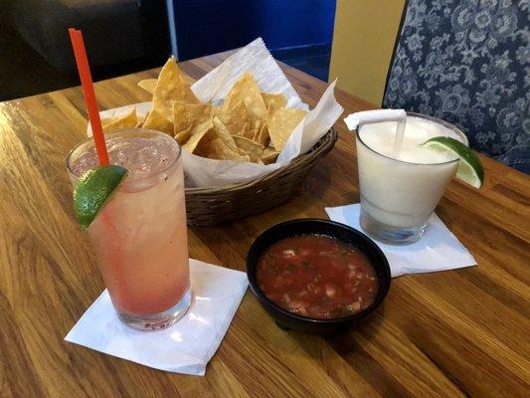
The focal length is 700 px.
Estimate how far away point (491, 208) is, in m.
0.66
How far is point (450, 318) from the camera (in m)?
0.54
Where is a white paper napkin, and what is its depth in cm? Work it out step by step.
Pixel: (176, 338)
Edge pixels: (67, 340), (238, 304)
Size in pixels = √((238 - 67)² + (340 - 304)²) = 175 px
Physical size ≈ 13.0 cm
Depth = focal length × physical size / size in pixels = 700 × 13.0 / 175 = 52.0 cm
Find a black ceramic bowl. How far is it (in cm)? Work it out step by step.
Pixel: (330, 232)
Edge pixels: (247, 266), (390, 278)
Size in pixels = √((390 - 247)² + (278 - 266)²) = 144 px
Physical size ≈ 11.4 cm
Depth = focal length × physical size / size in pixels = 700 × 11.4 / 144 = 55.4 cm
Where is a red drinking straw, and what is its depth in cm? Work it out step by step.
Pixel: (88, 94)
Edge pixels: (73, 28), (104, 165)
Size in pixels = √((104 - 73)² + (165 - 28)²) = 140 px
Physical size ≈ 9.2 cm
Depth = focal length × physical size / size in pixels = 700 × 9.2 / 140 = 46.0 cm
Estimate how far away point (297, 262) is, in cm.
55.8
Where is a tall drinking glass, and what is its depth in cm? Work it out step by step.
Pixel: (140, 227)
Edge pixels: (128, 129), (154, 328)
Size in pixels = √((154 - 128)² + (328 - 129)²) = 201 px
Physical size ≈ 14.4 cm
Depth = focal length × physical size / size in pixels = 700 × 14.4 / 201 = 50.1 cm
